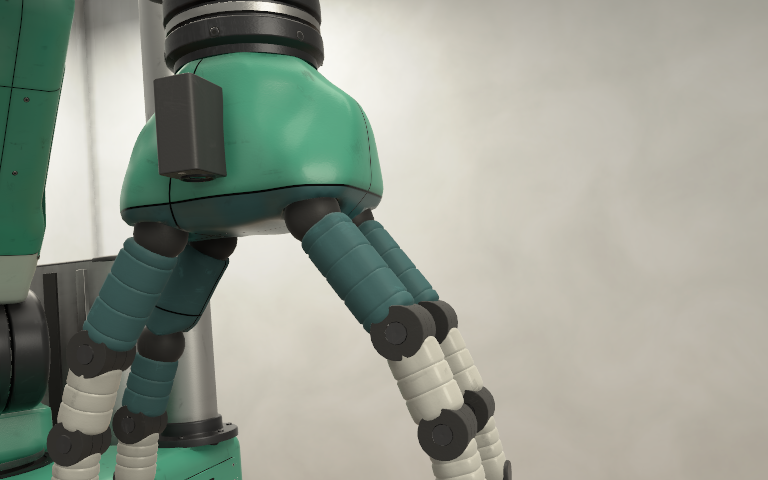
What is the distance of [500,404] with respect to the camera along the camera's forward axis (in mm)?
2506

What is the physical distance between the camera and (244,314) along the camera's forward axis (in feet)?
9.224

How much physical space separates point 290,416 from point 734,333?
157.1 cm

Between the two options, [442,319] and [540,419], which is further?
[540,419]

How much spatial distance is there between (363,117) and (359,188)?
2.8 centimetres

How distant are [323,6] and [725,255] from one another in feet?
5.537

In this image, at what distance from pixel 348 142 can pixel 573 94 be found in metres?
2.378

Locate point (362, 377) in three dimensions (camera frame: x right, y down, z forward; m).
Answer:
(-0.079, 0.504, 2.658)

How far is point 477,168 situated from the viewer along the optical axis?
2569mm

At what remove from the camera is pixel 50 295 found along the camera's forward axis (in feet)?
2.522

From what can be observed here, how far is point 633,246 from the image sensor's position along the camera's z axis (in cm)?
240.2

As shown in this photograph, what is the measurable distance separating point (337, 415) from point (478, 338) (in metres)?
0.604

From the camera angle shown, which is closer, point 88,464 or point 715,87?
point 88,464

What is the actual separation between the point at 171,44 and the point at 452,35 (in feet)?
8.117

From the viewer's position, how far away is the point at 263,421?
108.90 inches

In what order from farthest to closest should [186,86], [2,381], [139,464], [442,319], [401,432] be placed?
[401,432] > [2,381] > [139,464] > [442,319] > [186,86]

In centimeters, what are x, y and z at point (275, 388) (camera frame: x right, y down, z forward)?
(-41.3, 56.5, 275.8)

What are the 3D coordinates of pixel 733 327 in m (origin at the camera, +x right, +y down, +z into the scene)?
(1.109, 0.278, 2.302)

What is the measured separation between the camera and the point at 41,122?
22.13 inches

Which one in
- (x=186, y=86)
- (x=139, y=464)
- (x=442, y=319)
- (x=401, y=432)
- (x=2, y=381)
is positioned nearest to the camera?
(x=186, y=86)

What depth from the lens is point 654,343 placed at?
2.369 m

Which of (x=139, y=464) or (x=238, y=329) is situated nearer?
(x=139, y=464)

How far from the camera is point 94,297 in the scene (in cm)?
75.6
